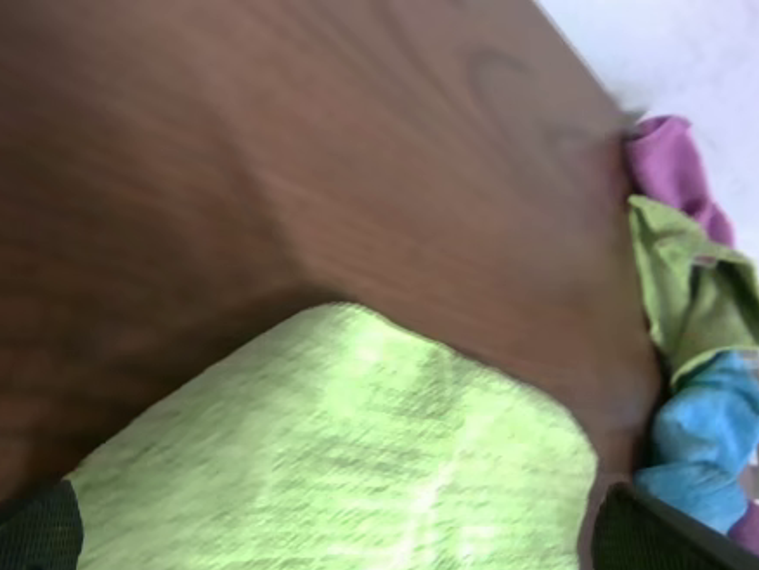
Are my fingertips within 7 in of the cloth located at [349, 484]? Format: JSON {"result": true}
